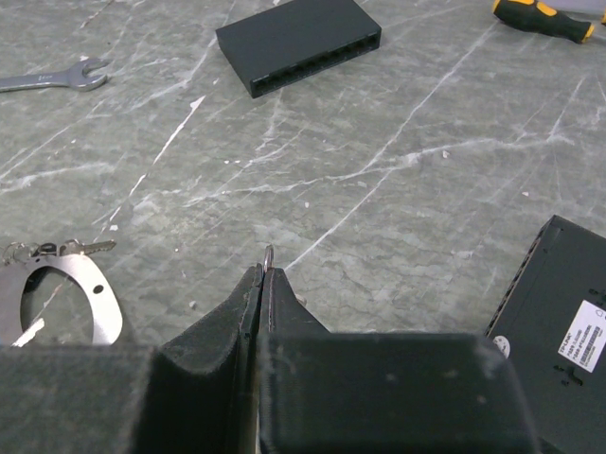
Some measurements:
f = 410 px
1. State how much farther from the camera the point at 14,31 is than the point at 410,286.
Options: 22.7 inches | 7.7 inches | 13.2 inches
7.7 inches
